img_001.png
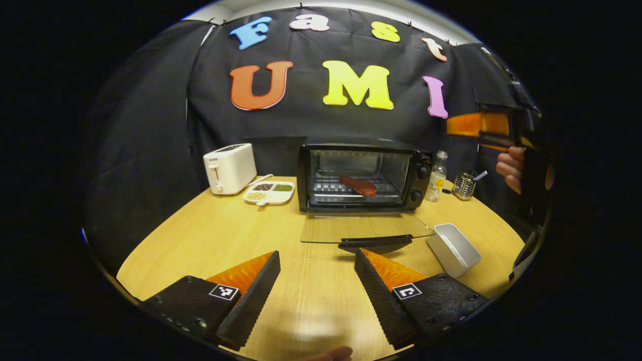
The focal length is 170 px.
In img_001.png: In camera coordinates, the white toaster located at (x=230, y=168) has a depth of 457 mm.
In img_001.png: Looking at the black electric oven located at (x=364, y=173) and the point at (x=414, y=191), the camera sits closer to the point at (x=414, y=191).
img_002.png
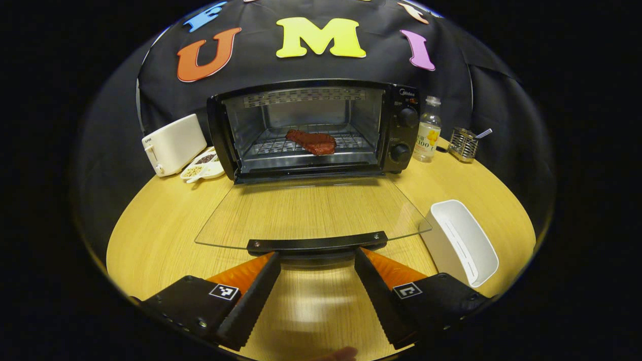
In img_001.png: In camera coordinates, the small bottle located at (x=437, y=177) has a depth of 427 mm.
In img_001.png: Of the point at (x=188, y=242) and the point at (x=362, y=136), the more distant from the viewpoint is the point at (x=362, y=136).
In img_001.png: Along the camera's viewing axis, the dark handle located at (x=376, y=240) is 254 mm out.
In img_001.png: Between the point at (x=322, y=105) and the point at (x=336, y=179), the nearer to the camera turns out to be the point at (x=336, y=179).
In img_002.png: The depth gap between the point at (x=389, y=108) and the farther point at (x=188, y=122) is 159 mm.
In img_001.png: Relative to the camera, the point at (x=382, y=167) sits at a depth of 562 mm.
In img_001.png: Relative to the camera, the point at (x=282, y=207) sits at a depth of 446 mm.
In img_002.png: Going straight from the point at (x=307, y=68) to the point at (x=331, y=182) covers 475 mm.
